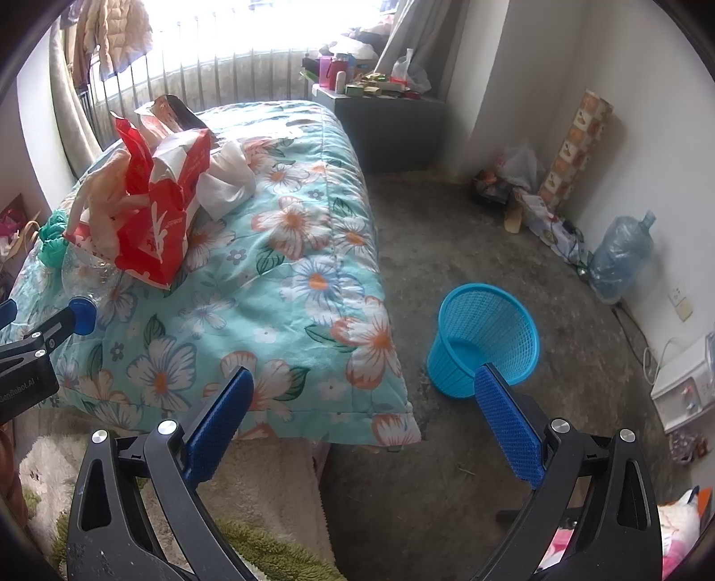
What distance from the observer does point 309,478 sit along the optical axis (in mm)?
204

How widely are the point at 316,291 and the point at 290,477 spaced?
0.16m

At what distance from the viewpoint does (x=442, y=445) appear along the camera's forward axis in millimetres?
590

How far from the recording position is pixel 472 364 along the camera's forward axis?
28.17 inches

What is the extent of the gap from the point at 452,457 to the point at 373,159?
3.962 ft

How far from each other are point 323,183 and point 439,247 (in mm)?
773

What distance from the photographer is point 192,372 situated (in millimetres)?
165

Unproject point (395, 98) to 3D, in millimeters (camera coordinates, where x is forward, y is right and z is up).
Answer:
(950, 129, 827)

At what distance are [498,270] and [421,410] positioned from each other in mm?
621

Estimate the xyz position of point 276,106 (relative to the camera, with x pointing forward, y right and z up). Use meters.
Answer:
(0.452, -0.183, 0.388)

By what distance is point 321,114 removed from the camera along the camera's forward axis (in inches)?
17.37

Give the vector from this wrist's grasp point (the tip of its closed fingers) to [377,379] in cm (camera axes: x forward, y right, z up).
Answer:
(6.5, 0.8, -2.6)

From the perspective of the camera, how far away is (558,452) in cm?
5.1

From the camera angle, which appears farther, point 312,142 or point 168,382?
point 312,142

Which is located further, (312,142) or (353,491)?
(353,491)

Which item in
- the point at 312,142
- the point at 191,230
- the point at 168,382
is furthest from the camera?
the point at 312,142

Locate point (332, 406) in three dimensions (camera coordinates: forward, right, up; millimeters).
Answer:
(181, -23, -79)

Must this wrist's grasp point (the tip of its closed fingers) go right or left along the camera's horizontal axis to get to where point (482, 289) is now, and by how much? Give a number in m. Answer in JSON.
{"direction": "right", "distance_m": 0.277}

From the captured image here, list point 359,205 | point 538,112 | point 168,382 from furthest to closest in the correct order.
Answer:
point 538,112 > point 359,205 > point 168,382

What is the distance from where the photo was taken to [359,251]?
25.0cm

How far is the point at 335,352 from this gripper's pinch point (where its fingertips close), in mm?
65

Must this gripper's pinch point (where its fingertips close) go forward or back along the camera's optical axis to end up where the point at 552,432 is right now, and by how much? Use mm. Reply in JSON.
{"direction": "back", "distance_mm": 71}

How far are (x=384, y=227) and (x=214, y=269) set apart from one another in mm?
859

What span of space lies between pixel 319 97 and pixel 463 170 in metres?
0.81

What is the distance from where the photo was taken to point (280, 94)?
176.9cm

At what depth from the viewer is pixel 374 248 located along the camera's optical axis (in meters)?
0.27
